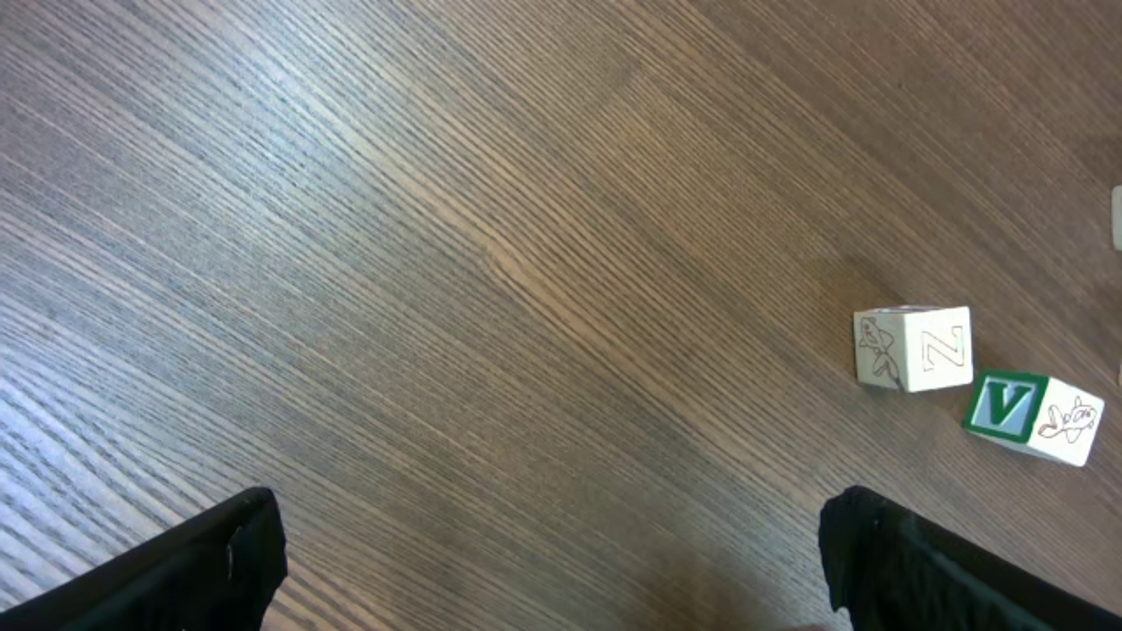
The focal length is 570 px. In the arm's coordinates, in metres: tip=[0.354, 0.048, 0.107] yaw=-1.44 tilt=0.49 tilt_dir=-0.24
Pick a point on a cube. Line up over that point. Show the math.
Cube: pixel (1035, 412)
Where the gripper would land: (499, 405)
Offset right in the picture ≈ 0.210 m
Offset up in the picture ≈ -0.003 m
Picture right, in the arm's axes = (cos(yaw), sin(yaw)) = (cos(-1.44), sin(-1.44)) = (0.130, -0.991)
Picture up, in the arm's axes = (-sin(yaw), cos(yaw)) = (0.991, 0.130)
Move = offset right × picture right + offset up × picture up = 0.210 × (0.130, -0.991) + (-0.003) × (0.991, 0.130) = (0.024, -0.208) m
New position = tip + move = (0.354, 0.048) + (0.024, -0.208) = (0.378, -0.160) m
Distance to move = √(0.024² + (-0.208)²) = 0.209 m
Already lined up (within 0.02 m)? 0.209 ≥ 0.02, so no
